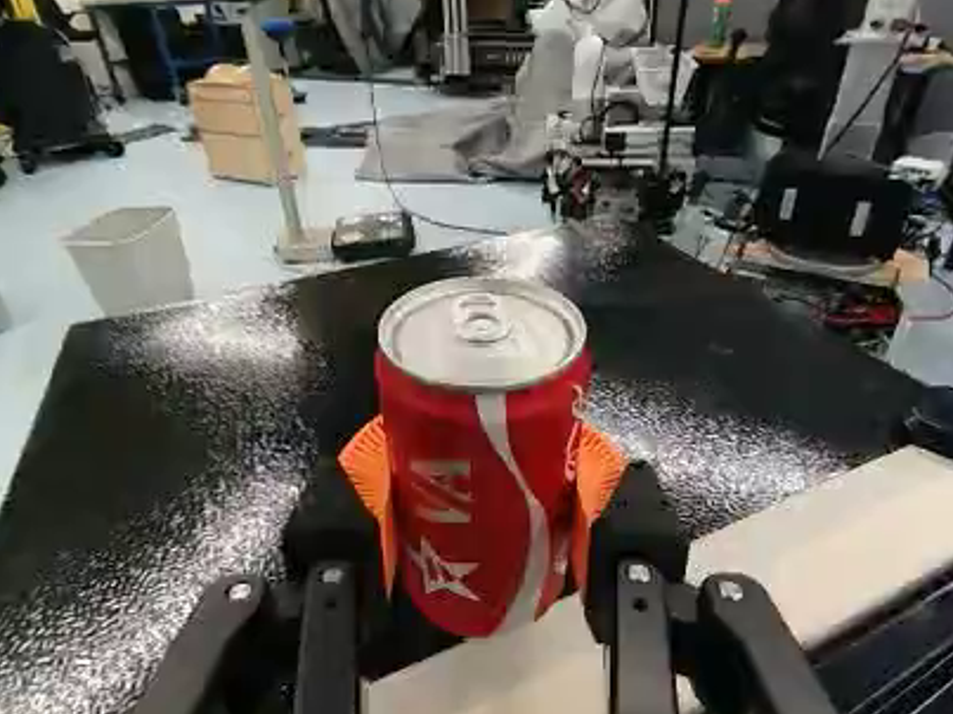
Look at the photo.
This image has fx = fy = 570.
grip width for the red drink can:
5 cm.
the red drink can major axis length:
11 cm.
